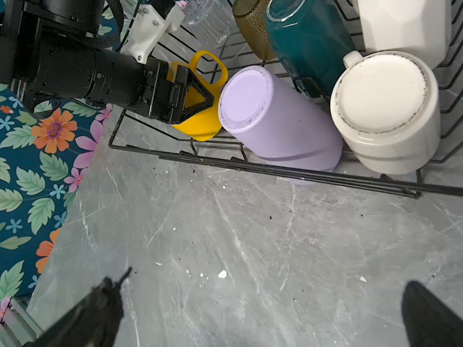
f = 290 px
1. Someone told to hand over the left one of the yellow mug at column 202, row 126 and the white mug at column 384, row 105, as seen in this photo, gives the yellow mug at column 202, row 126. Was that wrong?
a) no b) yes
a
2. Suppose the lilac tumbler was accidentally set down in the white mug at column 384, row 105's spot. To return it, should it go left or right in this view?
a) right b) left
b
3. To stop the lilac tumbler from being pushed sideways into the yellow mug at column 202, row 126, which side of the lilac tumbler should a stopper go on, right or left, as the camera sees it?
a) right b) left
b
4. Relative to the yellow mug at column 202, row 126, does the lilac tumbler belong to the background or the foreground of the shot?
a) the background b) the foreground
b
